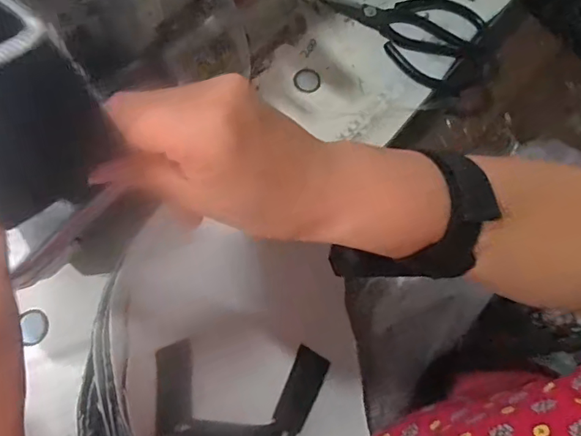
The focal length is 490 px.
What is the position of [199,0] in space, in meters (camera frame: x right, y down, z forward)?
(-0.064, -0.152, 0.317)

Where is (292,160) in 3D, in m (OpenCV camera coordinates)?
(0.000, -0.029, 0.232)

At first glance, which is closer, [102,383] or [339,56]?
[102,383]

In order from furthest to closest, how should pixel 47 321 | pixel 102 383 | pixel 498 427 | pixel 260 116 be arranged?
pixel 47 321 > pixel 102 383 > pixel 498 427 > pixel 260 116

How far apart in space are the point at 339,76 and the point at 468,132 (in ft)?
0.483

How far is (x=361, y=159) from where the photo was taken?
26.0cm

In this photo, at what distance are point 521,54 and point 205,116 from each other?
1.458 feet

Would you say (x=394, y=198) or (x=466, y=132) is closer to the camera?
(x=394, y=198)

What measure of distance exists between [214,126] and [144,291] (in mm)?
169

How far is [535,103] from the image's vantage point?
51.8cm

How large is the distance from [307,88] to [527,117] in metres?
0.245

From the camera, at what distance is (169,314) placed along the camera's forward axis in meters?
0.339

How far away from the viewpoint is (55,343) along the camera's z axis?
0.380 m

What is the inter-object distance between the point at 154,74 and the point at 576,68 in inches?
17.68

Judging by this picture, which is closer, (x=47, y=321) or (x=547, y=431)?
(x=547, y=431)

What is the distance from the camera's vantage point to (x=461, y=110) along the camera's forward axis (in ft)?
1.634

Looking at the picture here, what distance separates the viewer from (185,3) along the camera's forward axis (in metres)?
0.308

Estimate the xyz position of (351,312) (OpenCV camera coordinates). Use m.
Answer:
(0.050, 0.076, 0.439)

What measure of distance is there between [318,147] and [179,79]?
0.468ft

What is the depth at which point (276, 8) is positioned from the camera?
42.3 centimetres

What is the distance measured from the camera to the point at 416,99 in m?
0.444

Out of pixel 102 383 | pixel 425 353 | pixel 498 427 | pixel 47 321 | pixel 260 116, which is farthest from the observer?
pixel 425 353

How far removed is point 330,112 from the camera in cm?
43.9
